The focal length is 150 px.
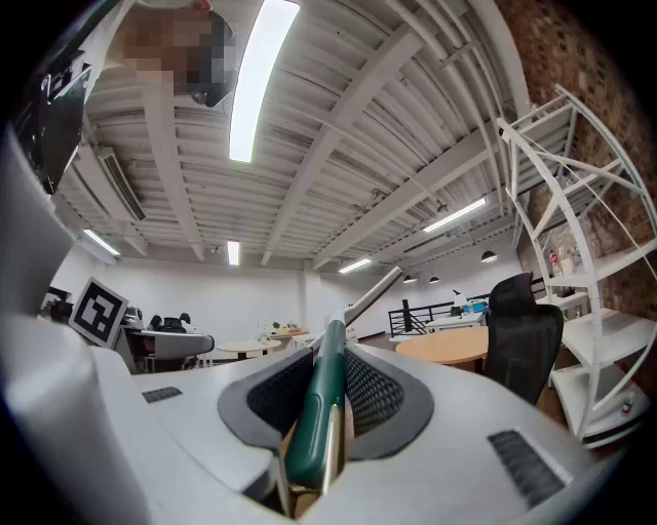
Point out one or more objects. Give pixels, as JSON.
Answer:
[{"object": "green handle", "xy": [320, 405]}, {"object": "crossbar", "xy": [371, 293]}]

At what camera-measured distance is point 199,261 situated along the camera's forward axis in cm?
351.1

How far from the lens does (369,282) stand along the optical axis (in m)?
5.46

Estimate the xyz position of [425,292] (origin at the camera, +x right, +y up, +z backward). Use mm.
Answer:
(3098, -989, -4546)

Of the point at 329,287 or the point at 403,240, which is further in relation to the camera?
the point at 329,287

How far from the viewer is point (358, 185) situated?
2.36 meters

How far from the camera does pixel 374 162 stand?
77.36 inches

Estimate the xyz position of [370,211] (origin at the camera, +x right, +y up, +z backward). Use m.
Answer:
(0.785, 1.012, -2.943)

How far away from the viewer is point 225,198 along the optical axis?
2323mm

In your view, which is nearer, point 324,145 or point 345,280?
point 324,145

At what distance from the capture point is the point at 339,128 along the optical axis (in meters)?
1.30

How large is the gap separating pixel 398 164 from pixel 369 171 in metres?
0.46

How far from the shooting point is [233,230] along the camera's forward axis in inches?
122.98

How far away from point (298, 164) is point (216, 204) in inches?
68.46

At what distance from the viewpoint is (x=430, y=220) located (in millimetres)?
3078

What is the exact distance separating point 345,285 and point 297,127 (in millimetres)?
4420

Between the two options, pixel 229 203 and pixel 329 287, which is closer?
pixel 229 203

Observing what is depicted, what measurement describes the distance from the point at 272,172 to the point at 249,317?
3.40 metres
